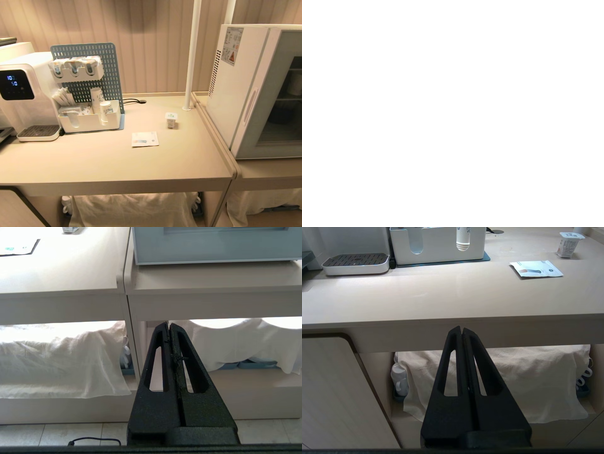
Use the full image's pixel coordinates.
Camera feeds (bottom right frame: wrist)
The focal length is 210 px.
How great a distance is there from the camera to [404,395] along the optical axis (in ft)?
2.598

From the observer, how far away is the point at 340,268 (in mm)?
572

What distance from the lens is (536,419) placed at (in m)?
0.802

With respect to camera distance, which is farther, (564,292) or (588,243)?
(588,243)

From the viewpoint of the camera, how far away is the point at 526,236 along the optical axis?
2.775ft

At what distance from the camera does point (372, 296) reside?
0.502 meters

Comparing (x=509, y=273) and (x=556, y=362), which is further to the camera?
(x=556, y=362)

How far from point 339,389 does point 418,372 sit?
27.0 cm

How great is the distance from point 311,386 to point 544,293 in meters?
0.687

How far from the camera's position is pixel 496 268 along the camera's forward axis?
2.024 feet

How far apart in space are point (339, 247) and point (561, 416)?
998 mm

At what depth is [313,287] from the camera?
54.1cm

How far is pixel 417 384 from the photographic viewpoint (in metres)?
0.764

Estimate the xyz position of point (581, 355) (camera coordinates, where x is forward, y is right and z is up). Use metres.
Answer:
(0.763, 0.472, -0.055)

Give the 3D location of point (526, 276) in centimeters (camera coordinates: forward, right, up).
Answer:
(56.5, 19.8, 17.4)

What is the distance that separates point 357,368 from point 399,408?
342 mm

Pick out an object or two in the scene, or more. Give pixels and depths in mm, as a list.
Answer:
- cup [569,244]: 650 mm

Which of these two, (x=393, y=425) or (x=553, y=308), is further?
(x=393, y=425)
